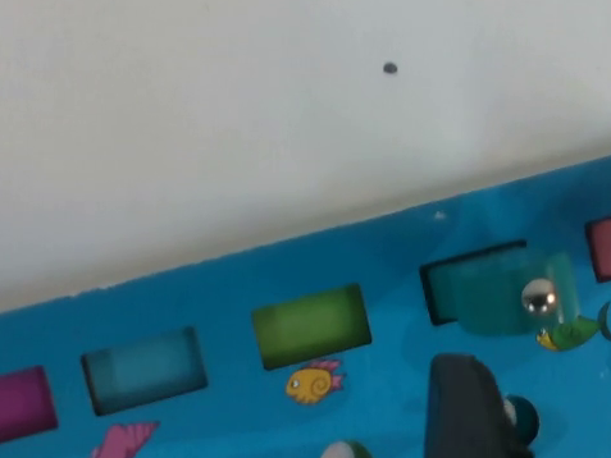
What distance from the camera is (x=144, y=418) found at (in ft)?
0.549

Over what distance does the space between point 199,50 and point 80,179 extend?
0.040 meters

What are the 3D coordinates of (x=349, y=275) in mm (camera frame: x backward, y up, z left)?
(-170, -10, -10)

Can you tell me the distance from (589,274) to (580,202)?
16mm

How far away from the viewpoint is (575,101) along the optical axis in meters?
0.184

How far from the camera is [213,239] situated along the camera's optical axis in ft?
0.585

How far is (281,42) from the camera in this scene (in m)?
0.180

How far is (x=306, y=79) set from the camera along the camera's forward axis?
0.181 metres

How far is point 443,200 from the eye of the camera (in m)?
0.171

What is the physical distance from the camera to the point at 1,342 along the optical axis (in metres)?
0.165

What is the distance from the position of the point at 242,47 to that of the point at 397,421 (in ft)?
0.300

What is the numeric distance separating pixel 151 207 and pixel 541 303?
0.089m

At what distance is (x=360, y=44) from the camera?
181 millimetres

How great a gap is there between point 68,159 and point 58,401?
0.176 ft

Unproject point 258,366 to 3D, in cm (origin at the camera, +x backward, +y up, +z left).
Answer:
(-16.9, -3.0, 1.0)

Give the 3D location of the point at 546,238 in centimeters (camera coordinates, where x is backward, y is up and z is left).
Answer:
(-17.2, -0.2, -5.3)

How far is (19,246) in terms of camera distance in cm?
17.5

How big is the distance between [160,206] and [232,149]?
2.1cm
